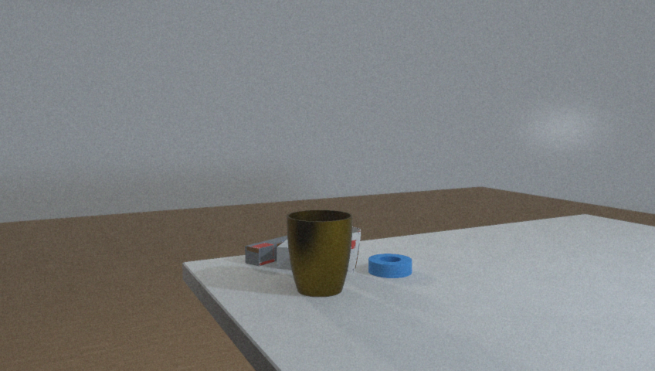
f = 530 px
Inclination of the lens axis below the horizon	7°
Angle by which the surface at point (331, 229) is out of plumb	1°
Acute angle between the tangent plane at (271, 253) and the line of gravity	0°
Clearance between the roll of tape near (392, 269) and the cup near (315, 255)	6.3 centimetres
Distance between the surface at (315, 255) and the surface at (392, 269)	14.5 centimetres
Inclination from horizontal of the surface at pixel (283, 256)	90°
